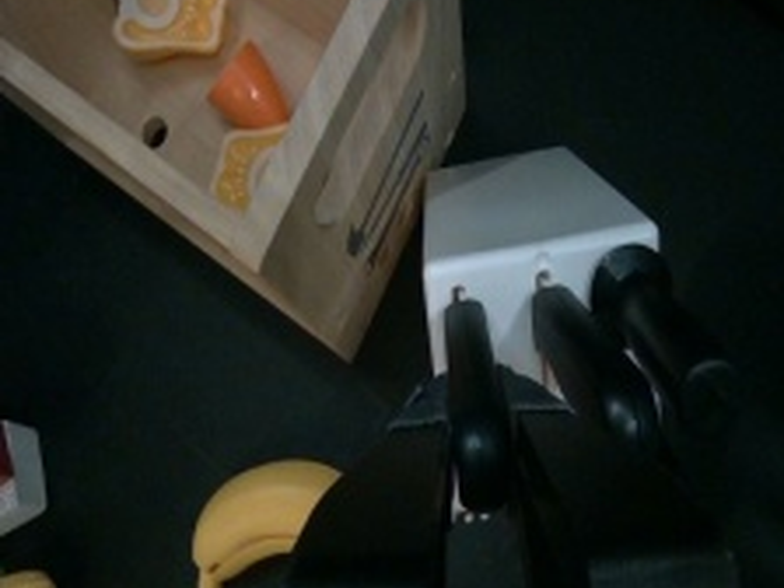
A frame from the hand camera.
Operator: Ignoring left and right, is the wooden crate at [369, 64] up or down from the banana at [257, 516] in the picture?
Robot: up
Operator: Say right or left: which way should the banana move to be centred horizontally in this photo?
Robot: right
